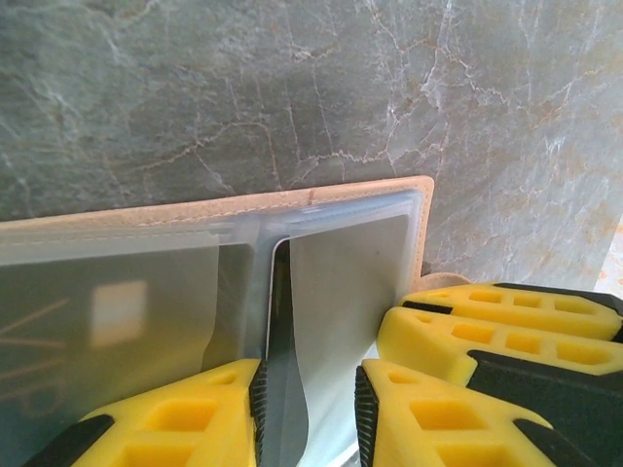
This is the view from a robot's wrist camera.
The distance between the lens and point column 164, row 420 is 7 centimeters.
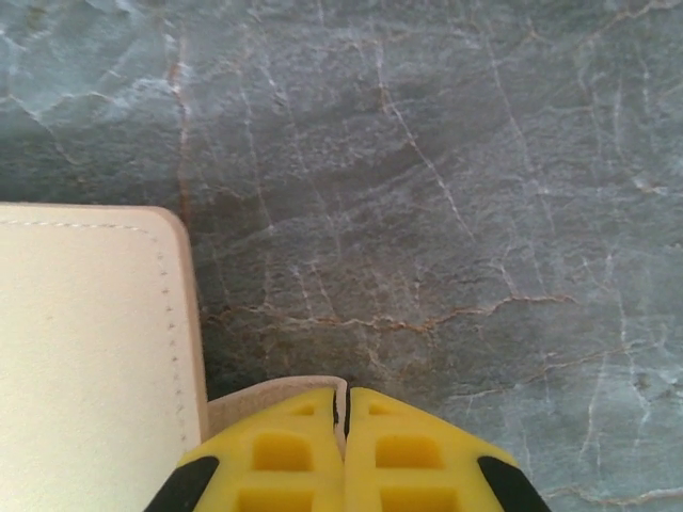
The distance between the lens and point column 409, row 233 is 8 centimeters.
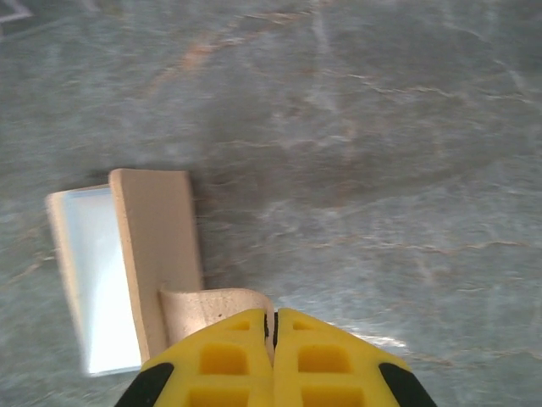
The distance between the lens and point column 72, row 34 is 17 centimeters.
